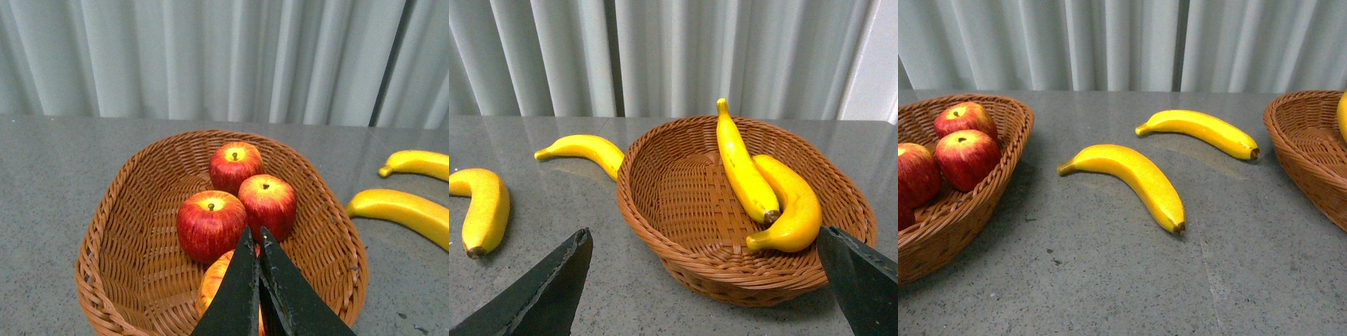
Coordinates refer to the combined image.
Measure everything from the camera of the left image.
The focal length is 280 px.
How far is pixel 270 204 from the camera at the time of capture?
28.4cm

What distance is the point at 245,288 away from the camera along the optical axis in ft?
0.23

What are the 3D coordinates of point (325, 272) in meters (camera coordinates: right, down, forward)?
(0.090, 0.089, 0.247)

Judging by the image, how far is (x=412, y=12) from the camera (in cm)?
54.5

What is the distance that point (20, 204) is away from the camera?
37.6cm

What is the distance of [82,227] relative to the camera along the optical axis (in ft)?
1.11

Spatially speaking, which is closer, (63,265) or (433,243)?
(63,265)

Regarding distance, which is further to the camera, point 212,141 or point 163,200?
point 212,141

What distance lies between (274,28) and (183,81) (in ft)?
0.74

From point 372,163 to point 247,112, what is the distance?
0.986 ft

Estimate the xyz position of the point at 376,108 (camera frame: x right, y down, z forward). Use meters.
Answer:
(0.366, -0.154, 0.669)

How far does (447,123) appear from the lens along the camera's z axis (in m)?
0.67

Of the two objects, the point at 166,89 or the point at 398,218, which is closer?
the point at 398,218

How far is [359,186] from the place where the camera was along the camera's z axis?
0.44 m

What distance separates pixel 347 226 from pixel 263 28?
49.6cm

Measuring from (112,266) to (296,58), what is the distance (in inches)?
22.14

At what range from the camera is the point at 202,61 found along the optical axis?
627mm
